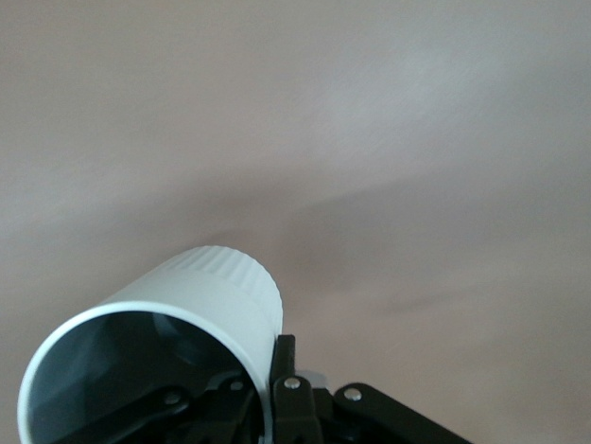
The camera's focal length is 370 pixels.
Prompt: Measure pixel column 289, row 359 to pixel column 582, row 113, straight line. I need it in cm.
Response: 29.2 centimetres.

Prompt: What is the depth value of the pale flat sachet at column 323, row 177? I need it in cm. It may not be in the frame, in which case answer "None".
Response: None

Prompt: Next, the distance between pixel column 521, row 417 and pixel column 305, row 143. I need it in cm.
Response: 31.4 centimetres.

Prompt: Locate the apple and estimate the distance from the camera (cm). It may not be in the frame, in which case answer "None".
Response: None

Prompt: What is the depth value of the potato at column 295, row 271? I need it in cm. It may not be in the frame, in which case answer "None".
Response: None

